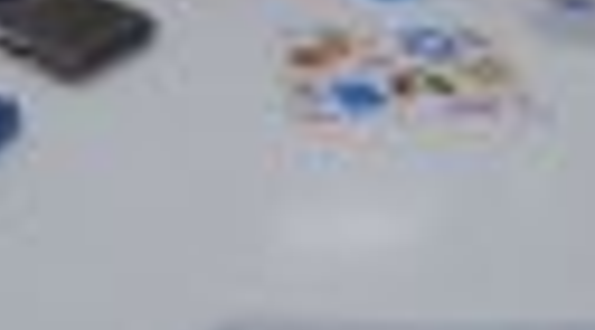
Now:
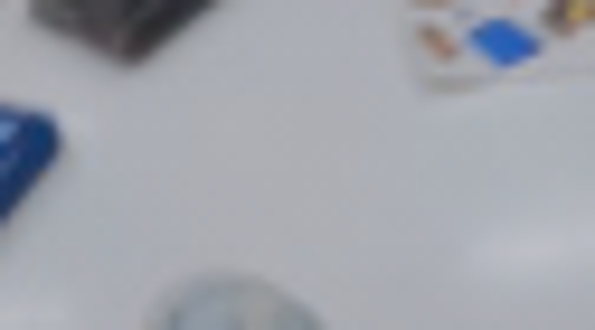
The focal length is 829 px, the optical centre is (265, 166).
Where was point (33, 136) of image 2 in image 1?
[1, 115]
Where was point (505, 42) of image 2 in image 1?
[358, 96]
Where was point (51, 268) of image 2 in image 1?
[7, 206]
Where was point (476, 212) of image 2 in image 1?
[329, 196]
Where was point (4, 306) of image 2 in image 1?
out of view
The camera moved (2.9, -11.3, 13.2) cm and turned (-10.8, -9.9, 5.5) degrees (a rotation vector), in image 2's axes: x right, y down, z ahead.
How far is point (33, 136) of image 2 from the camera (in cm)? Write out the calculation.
In image 1: (1, 115)
Lens distortion: too large to triangulate
Depth ~ 43.6 cm
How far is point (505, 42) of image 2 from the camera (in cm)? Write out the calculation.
In image 1: (358, 96)
Lens distortion: too large to triangulate
Depth ~ 47.2 cm
